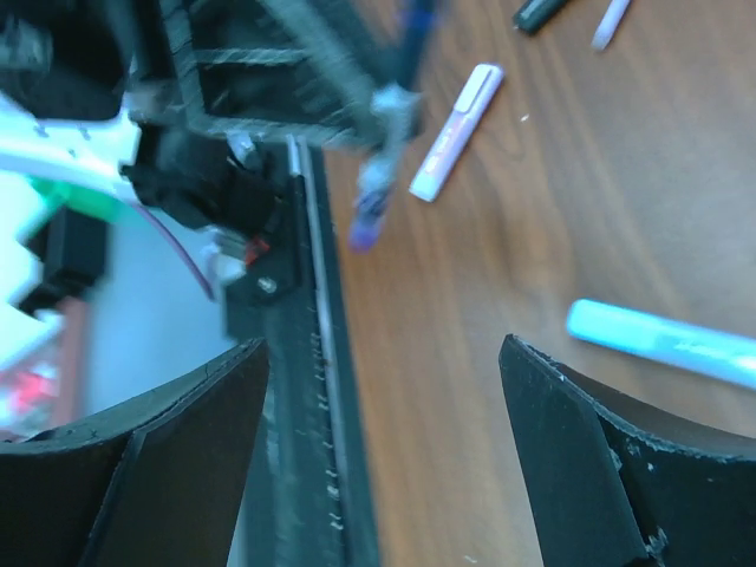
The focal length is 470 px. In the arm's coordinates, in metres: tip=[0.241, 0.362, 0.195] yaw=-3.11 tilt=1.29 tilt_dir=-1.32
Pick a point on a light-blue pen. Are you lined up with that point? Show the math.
Light-blue pen: pixel (721, 354)
Spot straight below the gripper: (561, 397)
Gap right in the image ≈ 0.085 m
Gap up in the image ≈ 0.013 m
Image right, in the arm's axes = (cos(yaw), sin(yaw)) = (cos(-3.11), sin(-3.11)) = (-1.000, -0.032)
Image up, in the arm's axes = (-sin(yaw), cos(yaw)) = (0.032, -1.000)
Move = gap right · image right + gap up · image up = 0.085 · (-1.000, -0.032) + 0.013 · (0.032, -1.000) = (-0.085, -0.016) m
Target = tip + move = (0.241, 0.362) + (-0.085, -0.016) = (0.156, 0.346) m
Distance to move = √((-0.085)² + (-0.016)²) = 0.086 m
Lined up (within 0.02 m)? 0.086 ≥ 0.02, so no
